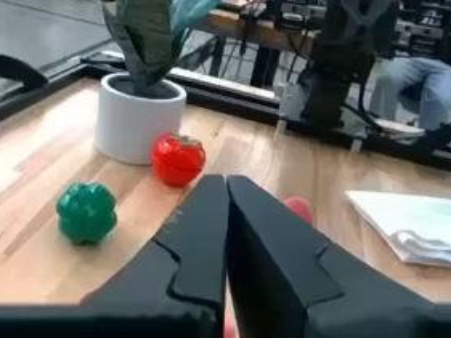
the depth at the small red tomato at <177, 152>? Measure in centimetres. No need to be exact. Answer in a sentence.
The distance from the camera to the small red tomato at <177, 152> is 52 cm.

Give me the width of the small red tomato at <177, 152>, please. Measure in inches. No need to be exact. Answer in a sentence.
The small red tomato at <177, 152> is roughly 2 in across.

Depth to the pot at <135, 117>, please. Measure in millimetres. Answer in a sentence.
Relative to the camera, the pot at <135, 117> sits at a depth of 545 mm.

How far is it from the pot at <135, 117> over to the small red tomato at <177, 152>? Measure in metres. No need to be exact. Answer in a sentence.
A string stretched from the pot at <135, 117> to the small red tomato at <177, 152> would measure 0.06 m.

